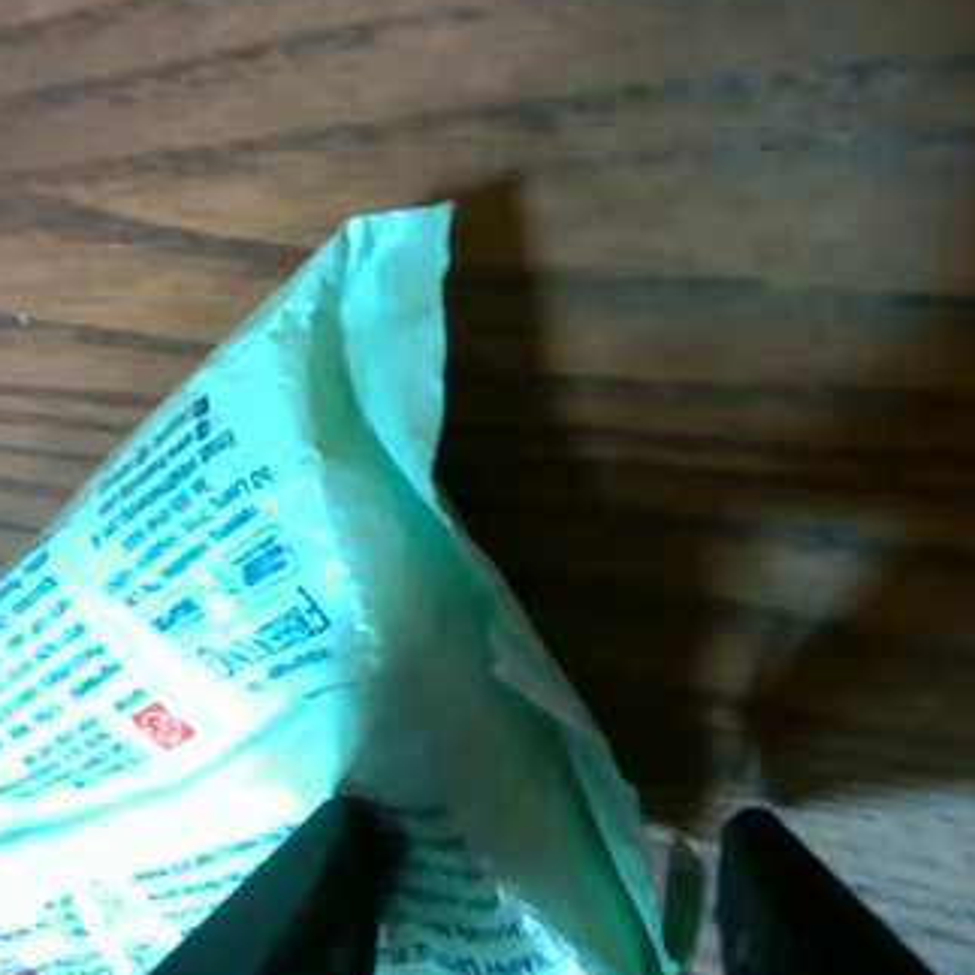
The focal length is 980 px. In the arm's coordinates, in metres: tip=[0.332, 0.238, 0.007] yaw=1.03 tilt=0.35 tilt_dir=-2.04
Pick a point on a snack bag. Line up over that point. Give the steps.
Snack bag: at (249, 647)
Going straight down, the gripper lands at: (557, 856)
Error right in the picture ≈ -0.029 m
Error up in the picture ≈ 0.021 m
Picture right, in the arm's axes = (cos(yaw), sin(yaw)) = (cos(1.03), sin(1.03)) = (0.515, 0.857)
Picture up, in the arm's axes = (-sin(yaw), cos(yaw)) = (-0.857, 0.515)
Move = error right × picture right + error up × picture up = -0.029 × (0.515, 0.857) + 0.021 × (-0.857, 0.515) = (-0.033, -0.014) m
Goal = tip + move = (0.332, 0.238) + (-0.033, -0.014) = (0.299, 0.224) m
Distance to move = √((-0.033)² + (-0.014)²) = 0.036 m
Lined up already (within 0.02 m)? 0.036 ≥ 0.02, so no
